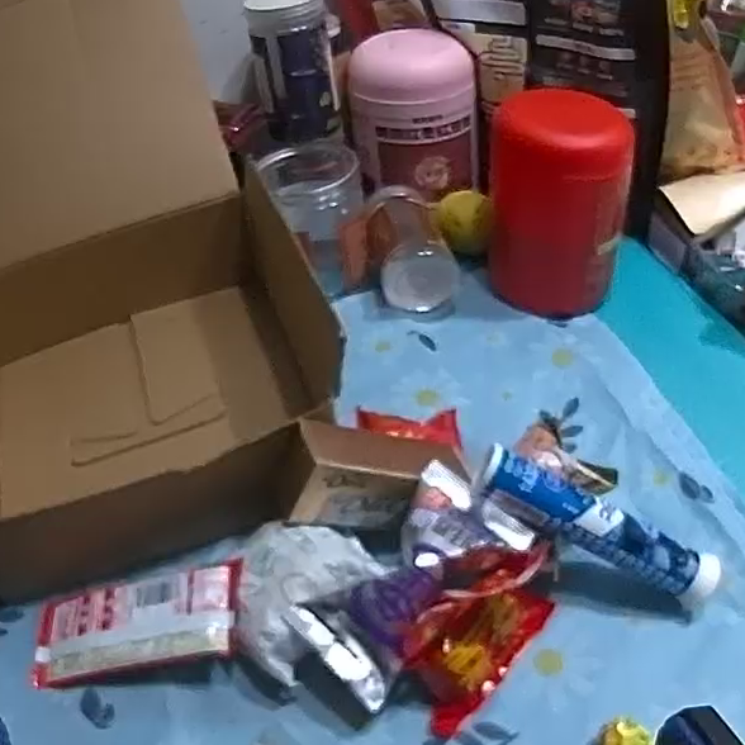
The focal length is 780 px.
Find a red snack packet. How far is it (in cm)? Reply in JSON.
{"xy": [437, 430], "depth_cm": 47.7}
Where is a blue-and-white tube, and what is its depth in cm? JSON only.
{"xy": [542, 498], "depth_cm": 38.1}
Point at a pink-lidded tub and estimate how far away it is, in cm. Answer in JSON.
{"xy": [409, 75], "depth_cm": 54.5}
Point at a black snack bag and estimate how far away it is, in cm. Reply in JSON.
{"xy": [550, 12], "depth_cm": 49.6}
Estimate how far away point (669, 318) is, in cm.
54.5
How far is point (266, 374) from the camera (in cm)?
55.0
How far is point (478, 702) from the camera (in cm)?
38.6
